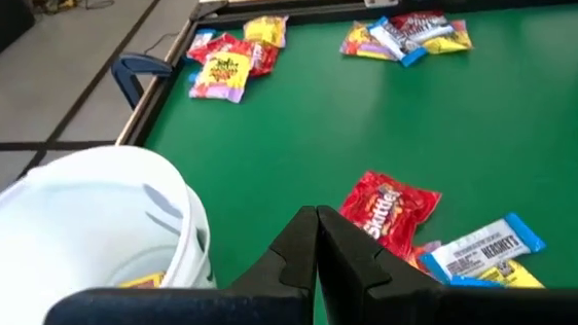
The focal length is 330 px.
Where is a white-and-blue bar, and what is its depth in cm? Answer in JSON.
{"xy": [481, 249], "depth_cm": 25.5}
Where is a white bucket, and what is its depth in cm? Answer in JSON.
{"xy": [91, 232], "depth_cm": 25.8}
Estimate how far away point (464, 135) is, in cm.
34.6
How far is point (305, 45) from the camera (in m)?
0.50
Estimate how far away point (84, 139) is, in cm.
183.1
